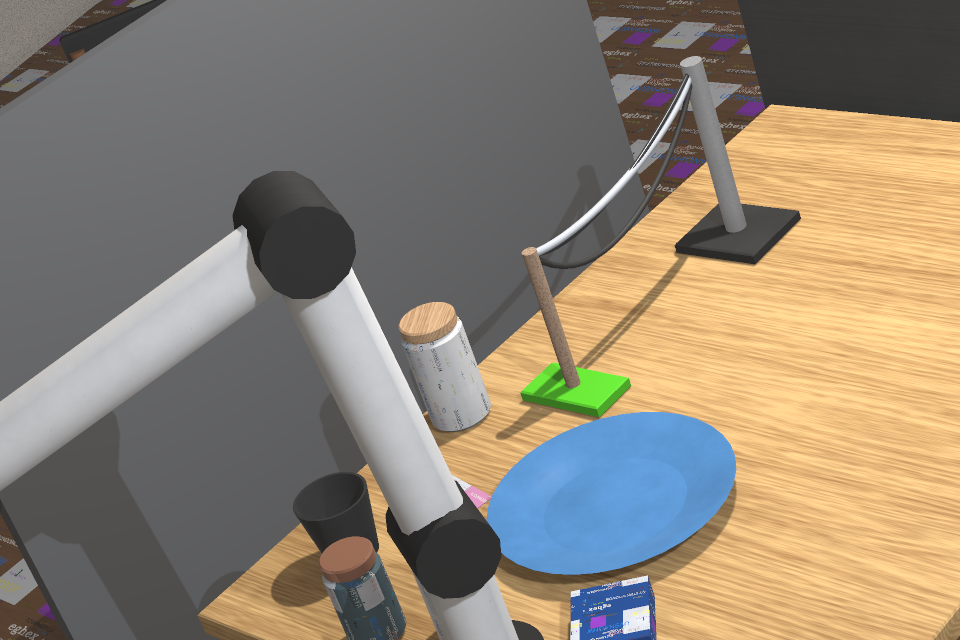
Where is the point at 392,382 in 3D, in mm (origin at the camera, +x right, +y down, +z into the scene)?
(-75, 54, 1756)

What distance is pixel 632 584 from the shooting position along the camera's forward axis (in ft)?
6.483

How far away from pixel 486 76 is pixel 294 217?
4.023 ft

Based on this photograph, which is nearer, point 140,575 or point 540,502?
point 540,502

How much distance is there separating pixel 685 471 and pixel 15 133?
0.839 meters

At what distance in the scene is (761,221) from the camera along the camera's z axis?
8.252 ft

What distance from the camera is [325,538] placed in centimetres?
215.6

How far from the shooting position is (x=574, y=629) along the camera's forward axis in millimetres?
1945

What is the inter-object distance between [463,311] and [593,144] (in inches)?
13.56

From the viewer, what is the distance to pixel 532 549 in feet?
6.881

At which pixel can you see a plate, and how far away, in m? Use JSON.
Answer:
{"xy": [612, 492], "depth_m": 2.153}

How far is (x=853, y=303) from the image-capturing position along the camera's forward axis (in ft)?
7.635

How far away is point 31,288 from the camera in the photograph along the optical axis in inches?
92.38

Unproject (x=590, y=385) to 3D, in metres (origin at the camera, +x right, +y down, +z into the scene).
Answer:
(0.125, 0.074, 2.320)

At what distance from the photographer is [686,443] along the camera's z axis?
217.1 centimetres

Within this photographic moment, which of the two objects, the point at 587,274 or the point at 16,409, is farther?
the point at 587,274

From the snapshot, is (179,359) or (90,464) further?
(90,464)

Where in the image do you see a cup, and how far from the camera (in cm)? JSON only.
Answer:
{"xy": [336, 509], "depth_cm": 221.8}

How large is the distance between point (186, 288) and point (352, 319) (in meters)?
0.140
